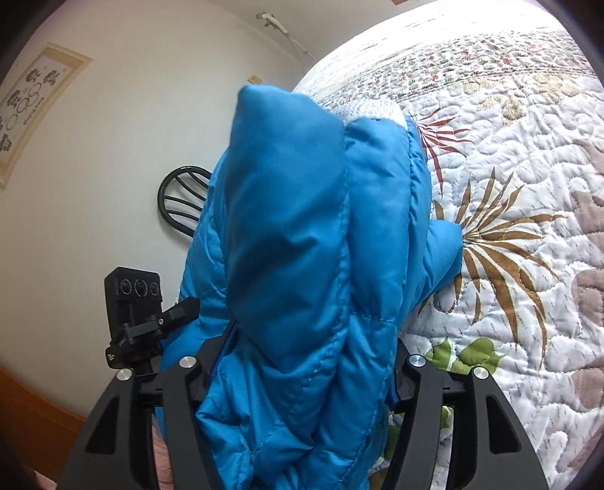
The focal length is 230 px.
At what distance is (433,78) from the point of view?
0.17m

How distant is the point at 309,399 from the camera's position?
2.49 inches

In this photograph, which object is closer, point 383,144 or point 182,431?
point 182,431

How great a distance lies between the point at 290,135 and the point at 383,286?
5.1cm

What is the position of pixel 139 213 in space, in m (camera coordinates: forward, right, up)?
(0.940, -0.816, 0.217)

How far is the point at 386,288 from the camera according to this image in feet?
0.21

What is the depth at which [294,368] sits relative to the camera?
0.07 meters

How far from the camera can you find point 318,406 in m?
0.07

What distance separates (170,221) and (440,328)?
1.17 m

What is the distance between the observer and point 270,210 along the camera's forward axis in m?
0.06

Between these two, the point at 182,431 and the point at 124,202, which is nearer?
the point at 182,431

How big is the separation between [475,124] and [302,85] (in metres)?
0.84

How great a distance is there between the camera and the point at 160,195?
966 millimetres

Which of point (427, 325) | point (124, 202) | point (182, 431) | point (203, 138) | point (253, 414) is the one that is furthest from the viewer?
point (203, 138)

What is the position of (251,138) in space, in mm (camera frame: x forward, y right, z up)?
(60, -15, 35)

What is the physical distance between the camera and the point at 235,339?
90mm

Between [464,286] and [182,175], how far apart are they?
4.091 ft
